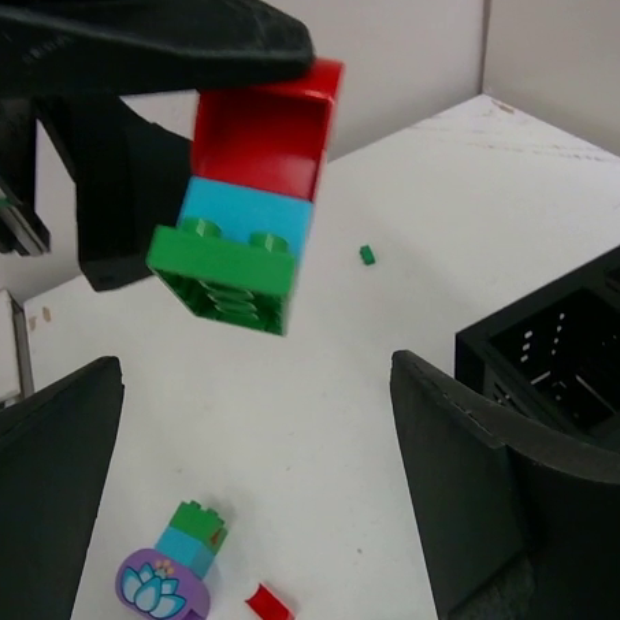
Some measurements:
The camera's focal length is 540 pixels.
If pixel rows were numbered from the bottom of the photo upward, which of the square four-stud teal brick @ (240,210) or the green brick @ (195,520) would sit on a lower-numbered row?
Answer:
The green brick
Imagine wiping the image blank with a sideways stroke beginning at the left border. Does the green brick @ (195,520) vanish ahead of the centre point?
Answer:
Yes
